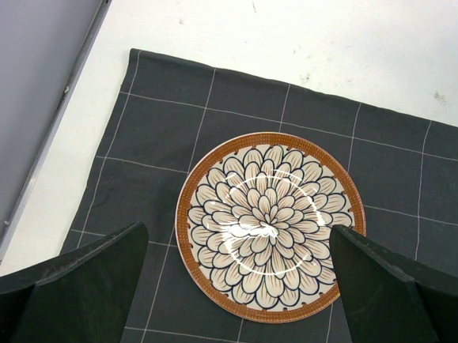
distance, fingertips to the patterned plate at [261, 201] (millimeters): 212
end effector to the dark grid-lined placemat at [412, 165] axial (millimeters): 202
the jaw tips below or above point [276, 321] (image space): above
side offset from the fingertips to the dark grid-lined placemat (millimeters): right by 215
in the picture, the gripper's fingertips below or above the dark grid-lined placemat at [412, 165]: below
